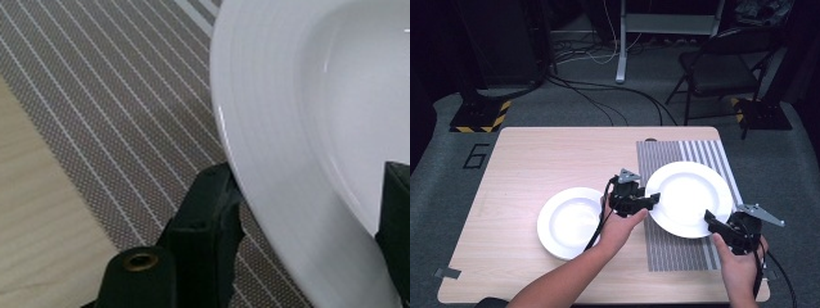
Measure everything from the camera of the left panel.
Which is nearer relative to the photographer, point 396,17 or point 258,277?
point 396,17

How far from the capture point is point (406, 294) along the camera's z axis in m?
0.08

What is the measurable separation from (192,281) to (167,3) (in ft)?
1.07

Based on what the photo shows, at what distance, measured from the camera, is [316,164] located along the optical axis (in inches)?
3.91

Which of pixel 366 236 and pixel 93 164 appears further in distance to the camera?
pixel 93 164

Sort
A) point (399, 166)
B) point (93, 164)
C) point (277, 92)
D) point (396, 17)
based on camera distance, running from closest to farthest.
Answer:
point (399, 166) → point (277, 92) → point (396, 17) → point (93, 164)

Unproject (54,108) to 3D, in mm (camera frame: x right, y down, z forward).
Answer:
(-88, -27, 263)

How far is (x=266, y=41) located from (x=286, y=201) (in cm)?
5.7

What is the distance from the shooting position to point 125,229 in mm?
219

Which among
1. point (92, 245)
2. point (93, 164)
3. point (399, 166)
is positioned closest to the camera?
point (399, 166)

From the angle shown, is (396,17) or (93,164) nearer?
(396,17)

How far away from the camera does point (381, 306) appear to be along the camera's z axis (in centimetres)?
8.0

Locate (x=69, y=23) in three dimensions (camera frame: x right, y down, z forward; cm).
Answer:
(-9.5, -9.4, 31.8)

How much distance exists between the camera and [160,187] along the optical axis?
9.39 inches

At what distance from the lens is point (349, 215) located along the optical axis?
9.2 centimetres

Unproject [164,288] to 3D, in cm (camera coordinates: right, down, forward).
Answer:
(-0.6, 2.2, 6.5)

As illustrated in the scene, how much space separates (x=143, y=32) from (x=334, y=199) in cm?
26.9

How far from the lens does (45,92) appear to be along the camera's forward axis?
0.888ft

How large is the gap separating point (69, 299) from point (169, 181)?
3.25 inches

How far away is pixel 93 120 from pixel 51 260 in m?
0.09

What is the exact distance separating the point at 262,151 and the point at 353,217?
0.089 feet

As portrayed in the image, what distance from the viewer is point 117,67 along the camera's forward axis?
11.71 inches

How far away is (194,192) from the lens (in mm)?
90
